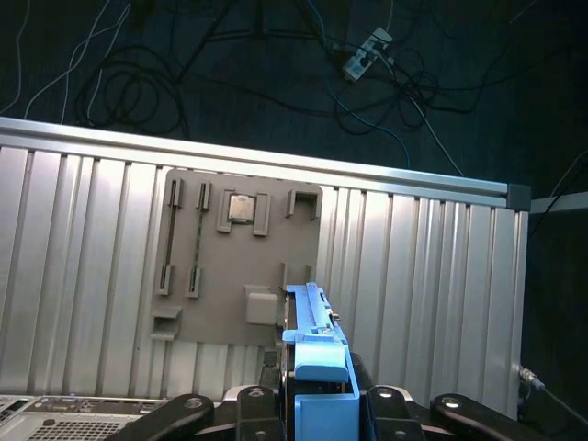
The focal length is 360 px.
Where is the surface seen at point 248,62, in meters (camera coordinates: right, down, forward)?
(-0.168, -0.601, 1.331)

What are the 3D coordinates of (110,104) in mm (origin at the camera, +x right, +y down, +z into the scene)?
(-648, -428, 1274)

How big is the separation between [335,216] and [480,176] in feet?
3.791

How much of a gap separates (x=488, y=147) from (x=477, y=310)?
1.131m

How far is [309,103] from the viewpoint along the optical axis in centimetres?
135.5

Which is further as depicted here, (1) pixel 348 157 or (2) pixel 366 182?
(1) pixel 348 157

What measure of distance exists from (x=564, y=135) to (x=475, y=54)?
502mm

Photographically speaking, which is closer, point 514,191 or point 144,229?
point 144,229

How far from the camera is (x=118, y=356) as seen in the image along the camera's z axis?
0.457 m

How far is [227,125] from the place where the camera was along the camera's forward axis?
1.314m

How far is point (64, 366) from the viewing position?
44.9 centimetres

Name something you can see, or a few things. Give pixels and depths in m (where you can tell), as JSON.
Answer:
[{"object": "blue bracket", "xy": [317, 334]}, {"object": "chip", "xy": [242, 209], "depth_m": 0.471}, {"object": "grey parts tray", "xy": [243, 266], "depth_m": 0.474}]

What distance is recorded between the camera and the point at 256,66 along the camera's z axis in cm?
133.4

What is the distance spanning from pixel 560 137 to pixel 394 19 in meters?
0.835

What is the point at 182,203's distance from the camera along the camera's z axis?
46.5 centimetres

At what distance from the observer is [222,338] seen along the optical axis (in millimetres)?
467

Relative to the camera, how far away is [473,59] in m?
1.434

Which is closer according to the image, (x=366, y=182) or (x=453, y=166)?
(x=366, y=182)
